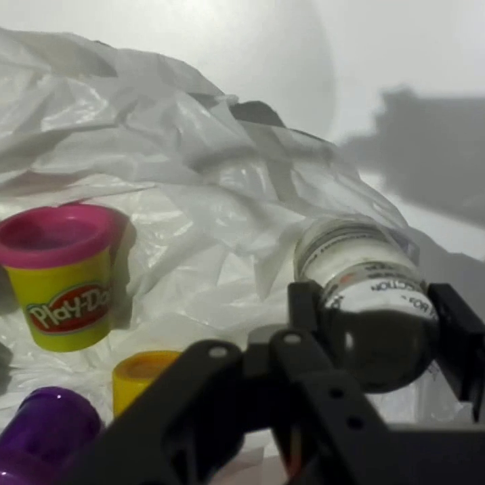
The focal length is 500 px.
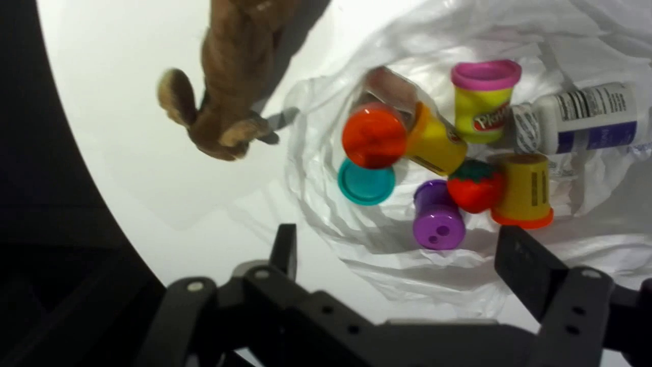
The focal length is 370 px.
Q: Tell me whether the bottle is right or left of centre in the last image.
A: right
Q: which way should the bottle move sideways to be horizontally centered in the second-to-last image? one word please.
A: left
